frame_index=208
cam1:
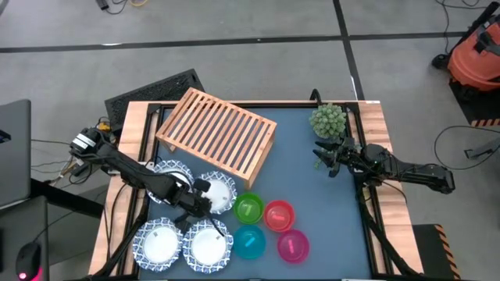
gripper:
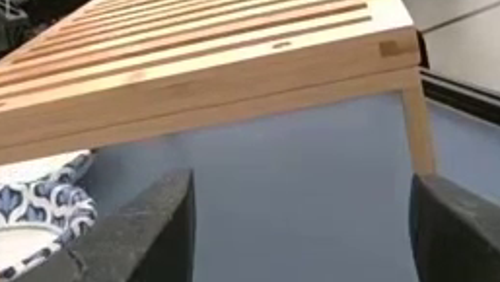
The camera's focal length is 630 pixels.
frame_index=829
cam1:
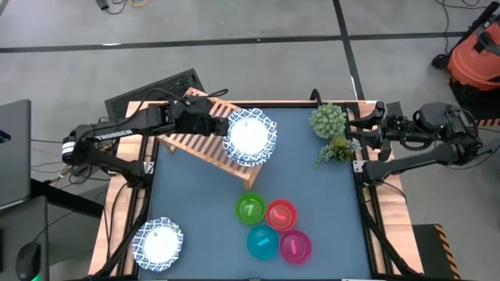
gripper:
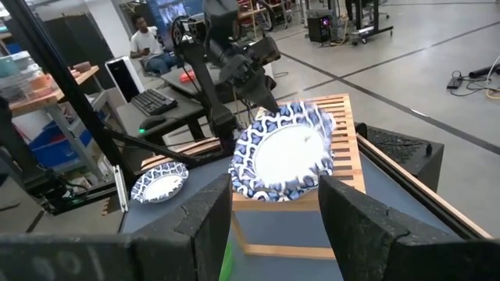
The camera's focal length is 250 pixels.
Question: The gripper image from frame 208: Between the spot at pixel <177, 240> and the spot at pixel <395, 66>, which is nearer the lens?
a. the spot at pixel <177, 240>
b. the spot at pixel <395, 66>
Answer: a

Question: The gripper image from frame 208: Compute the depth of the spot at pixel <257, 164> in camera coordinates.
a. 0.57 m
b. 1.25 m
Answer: a

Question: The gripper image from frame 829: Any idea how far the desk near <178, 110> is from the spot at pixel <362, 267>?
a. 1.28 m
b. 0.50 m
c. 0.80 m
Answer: a

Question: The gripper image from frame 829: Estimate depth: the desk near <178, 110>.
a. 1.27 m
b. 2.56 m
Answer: a

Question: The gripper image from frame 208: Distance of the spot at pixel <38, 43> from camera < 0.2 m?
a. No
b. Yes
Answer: a

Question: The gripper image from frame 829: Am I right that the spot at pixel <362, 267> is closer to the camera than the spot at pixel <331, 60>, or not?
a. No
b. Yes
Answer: b

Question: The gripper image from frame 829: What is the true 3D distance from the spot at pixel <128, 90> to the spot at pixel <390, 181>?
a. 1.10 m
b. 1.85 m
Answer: b

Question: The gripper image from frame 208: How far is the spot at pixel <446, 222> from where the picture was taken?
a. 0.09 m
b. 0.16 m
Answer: a

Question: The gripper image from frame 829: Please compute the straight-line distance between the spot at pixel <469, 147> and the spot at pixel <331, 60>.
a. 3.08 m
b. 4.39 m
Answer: a

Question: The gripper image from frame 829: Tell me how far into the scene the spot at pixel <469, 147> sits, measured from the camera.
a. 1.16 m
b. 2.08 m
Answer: b

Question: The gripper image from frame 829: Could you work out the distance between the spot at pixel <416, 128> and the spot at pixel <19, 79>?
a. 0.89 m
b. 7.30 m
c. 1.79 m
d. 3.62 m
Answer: d

